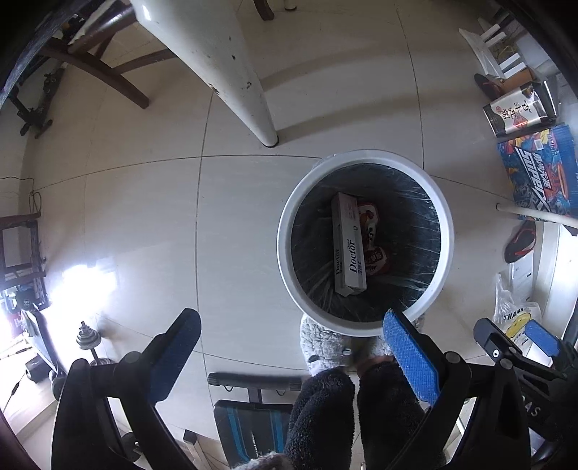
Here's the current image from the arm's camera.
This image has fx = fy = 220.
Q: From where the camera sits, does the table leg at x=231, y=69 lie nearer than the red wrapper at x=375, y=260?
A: Yes.
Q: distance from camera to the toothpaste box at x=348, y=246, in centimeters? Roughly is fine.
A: It's about 38 cm away.
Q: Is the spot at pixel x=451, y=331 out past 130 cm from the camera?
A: No.
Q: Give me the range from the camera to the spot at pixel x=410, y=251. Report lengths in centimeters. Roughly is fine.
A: Maybe 34 cm.
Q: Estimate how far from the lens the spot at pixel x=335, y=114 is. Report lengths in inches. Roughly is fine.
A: It's about 19 in away.
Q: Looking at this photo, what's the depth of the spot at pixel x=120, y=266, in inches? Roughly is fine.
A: It's 23 in away.
